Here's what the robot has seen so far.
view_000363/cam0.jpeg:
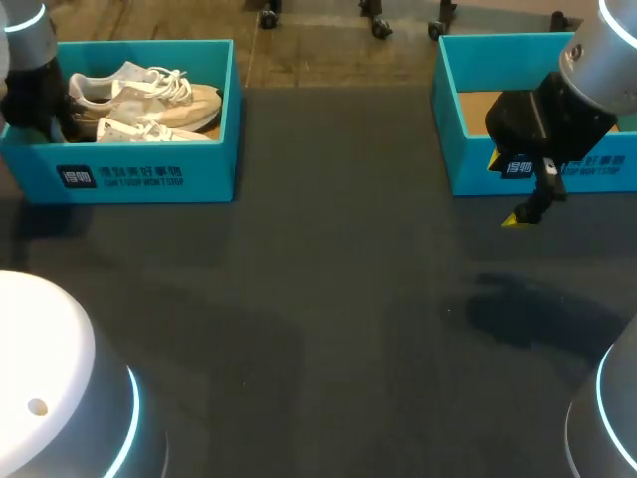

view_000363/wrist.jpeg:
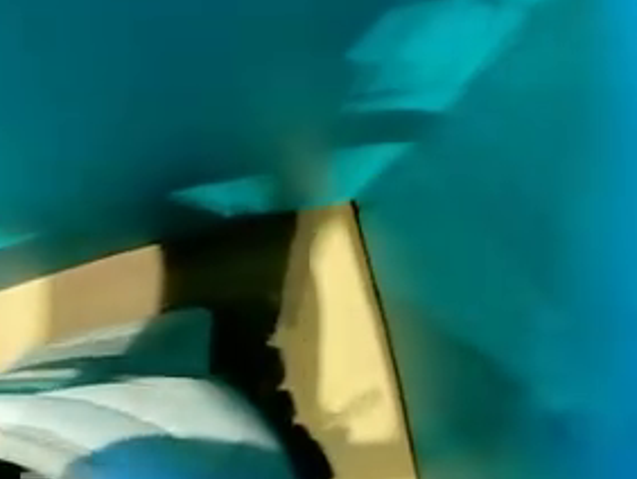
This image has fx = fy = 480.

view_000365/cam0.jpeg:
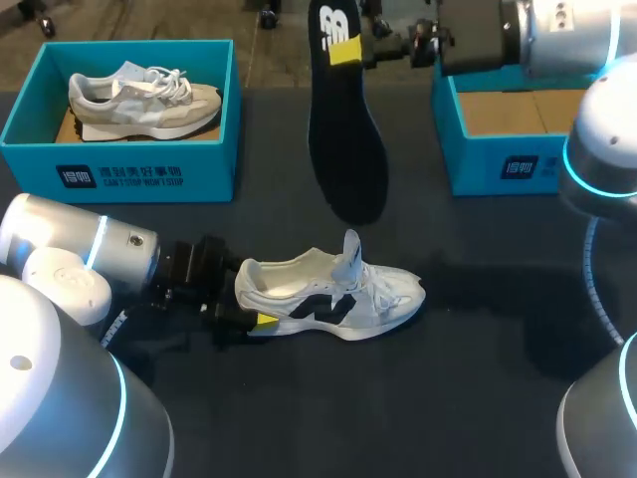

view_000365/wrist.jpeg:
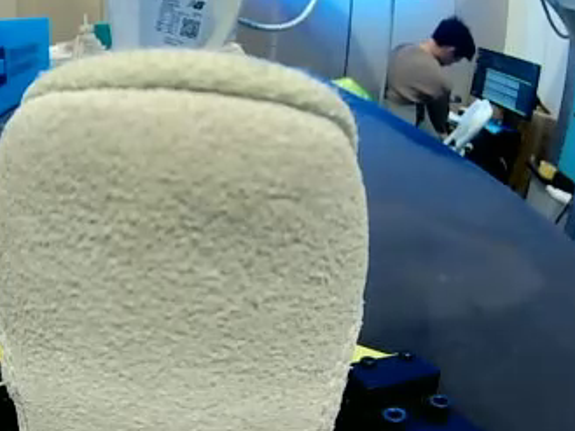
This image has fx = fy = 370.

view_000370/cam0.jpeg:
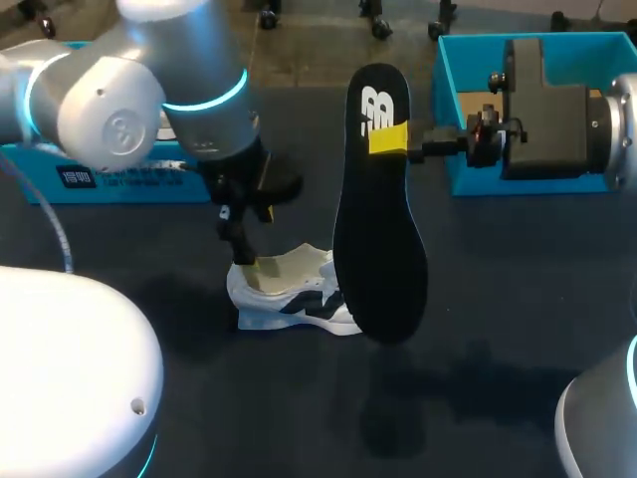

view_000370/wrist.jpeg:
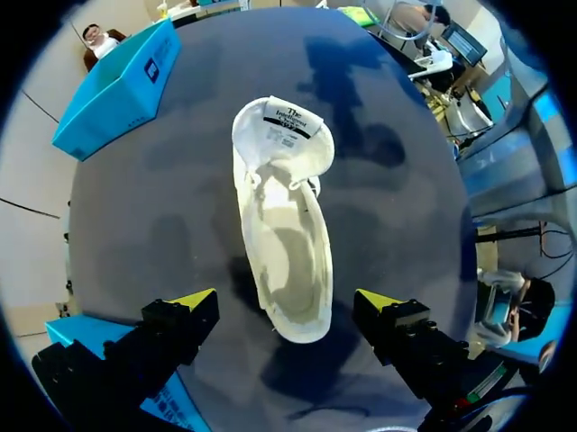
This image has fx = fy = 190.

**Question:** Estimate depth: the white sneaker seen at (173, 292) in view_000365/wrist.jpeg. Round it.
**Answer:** 5 centimeters

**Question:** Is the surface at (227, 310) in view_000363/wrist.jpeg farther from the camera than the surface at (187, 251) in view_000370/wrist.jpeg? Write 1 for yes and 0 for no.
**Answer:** 0

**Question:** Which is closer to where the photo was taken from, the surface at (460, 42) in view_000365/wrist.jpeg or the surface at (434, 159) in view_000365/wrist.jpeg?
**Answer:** The surface at (434, 159) in view_000365/wrist.jpeg

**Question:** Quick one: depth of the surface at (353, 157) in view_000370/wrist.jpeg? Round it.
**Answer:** 28 centimeters

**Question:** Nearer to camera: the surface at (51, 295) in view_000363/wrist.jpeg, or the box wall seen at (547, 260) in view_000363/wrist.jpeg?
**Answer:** The box wall seen at (547, 260) in view_000363/wrist.jpeg

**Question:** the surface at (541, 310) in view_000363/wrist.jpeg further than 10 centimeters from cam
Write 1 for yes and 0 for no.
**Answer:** 0

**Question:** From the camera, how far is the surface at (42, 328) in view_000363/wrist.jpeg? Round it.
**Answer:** 14 centimeters

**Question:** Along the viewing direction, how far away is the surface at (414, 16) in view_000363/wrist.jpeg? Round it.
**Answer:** 6 centimeters

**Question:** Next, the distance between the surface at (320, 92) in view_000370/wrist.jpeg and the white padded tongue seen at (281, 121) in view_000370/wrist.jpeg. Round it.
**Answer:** 27 centimeters

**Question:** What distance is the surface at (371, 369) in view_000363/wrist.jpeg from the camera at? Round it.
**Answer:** 16 centimeters

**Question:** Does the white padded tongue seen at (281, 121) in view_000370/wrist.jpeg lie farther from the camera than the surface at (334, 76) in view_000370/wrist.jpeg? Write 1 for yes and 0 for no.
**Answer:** 0

